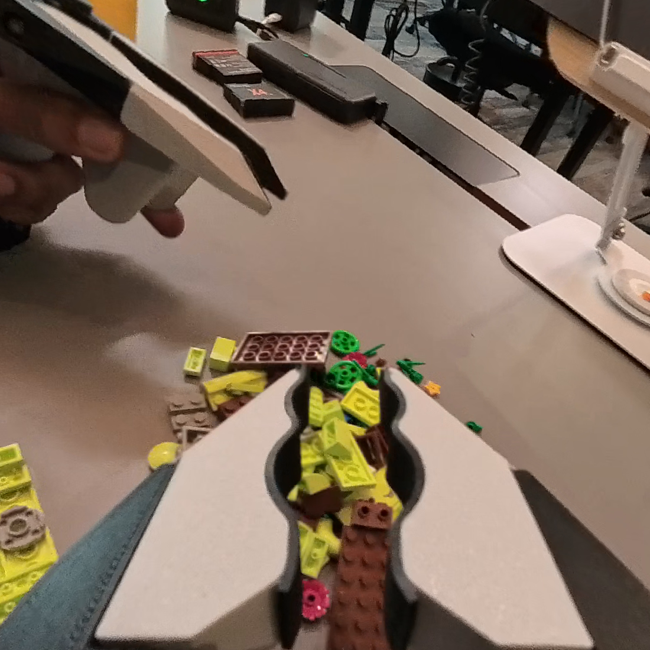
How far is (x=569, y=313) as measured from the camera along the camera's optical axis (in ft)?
1.221

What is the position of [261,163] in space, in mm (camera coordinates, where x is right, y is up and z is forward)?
(-29, 72, 247)

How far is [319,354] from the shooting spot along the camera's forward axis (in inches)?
9.70

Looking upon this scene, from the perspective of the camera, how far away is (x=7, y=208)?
0.239 m

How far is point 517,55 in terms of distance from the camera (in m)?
2.004

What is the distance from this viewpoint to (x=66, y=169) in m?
0.244

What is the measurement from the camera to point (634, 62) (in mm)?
309

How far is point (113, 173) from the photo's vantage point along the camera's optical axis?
0.726ft

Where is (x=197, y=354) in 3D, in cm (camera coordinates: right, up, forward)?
(-6.4, -1.8, 24.7)

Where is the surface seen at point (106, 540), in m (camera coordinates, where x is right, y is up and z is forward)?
(-0.035, -0.036, 0.074)

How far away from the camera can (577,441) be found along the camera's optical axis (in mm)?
269

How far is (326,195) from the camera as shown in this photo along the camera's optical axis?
0.405 meters
